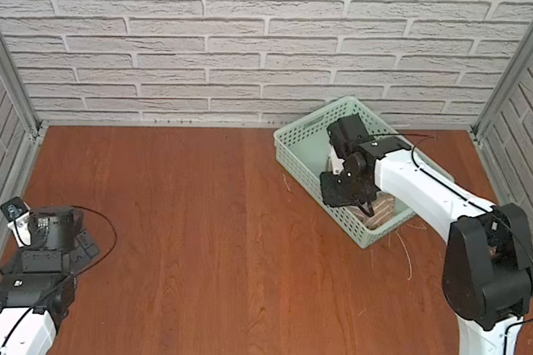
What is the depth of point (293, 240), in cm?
102.2
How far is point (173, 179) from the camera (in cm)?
112.2
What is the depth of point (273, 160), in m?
1.160
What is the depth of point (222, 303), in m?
0.926
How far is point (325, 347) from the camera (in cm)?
87.6
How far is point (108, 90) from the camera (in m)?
1.187
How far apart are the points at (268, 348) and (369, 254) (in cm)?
29.7
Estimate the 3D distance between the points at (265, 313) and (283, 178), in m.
0.340
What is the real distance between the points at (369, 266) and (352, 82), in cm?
45.7
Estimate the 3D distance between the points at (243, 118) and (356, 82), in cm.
30.4
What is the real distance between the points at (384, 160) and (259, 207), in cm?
42.4
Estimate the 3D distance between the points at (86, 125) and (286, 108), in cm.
52.9
